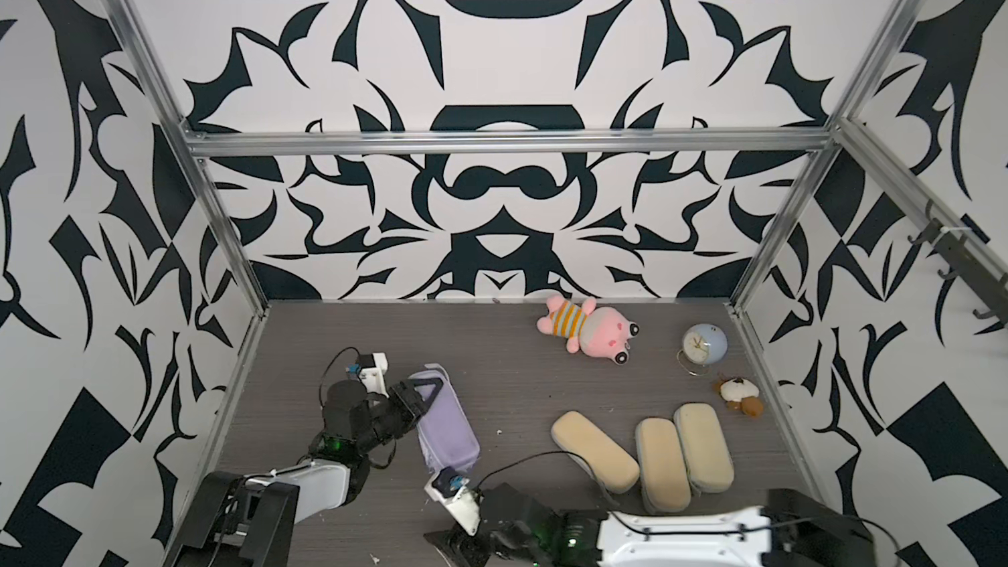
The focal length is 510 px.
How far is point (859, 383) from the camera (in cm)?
89.7
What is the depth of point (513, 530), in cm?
59.1
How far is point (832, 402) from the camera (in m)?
0.954
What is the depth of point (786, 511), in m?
0.465
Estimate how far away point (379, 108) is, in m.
0.913
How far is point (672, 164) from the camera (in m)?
1.008
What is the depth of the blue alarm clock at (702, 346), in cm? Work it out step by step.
Opposite edges: (683, 365), (721, 328)
Real span ≈ 10.8 cm
Span in pixels = √((721 - 683)² + (365 - 328)²) = 53 px
Depth = focal length × real span / span in pixels = 510 × 10.8 / 53 = 103.9 cm
